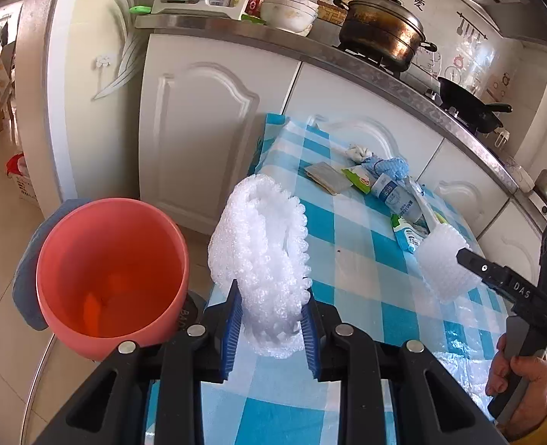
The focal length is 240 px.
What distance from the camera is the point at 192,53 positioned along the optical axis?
1.420 feet

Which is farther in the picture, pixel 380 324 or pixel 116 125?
pixel 116 125

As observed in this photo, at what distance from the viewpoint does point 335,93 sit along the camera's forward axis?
0.467m

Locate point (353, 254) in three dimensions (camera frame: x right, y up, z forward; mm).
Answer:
(88, -35, 246)

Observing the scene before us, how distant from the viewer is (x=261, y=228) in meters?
0.120

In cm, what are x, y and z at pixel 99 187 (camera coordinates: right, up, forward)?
(-55.7, 11.5, 59.3)

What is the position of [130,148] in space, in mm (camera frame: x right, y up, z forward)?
(-501, 262, 687)

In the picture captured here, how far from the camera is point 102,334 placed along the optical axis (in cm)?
30.0

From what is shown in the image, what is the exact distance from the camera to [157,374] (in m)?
0.060

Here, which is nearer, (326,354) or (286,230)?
(326,354)

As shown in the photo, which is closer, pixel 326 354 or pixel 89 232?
pixel 326 354

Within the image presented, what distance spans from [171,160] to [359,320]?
65.3 centimetres

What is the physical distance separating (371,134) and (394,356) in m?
0.557

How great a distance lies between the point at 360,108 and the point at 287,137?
21.7cm

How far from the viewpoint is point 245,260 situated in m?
0.114

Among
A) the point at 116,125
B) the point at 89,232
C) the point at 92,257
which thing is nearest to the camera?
the point at 89,232

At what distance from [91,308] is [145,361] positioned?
397mm

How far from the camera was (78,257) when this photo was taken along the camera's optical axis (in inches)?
10.58

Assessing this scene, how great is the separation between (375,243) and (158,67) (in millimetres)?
631

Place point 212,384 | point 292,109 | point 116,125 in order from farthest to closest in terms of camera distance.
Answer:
point 116,125 → point 292,109 → point 212,384

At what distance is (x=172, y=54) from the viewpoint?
1.424 feet

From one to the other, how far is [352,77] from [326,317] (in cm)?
51.9

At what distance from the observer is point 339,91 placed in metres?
0.460
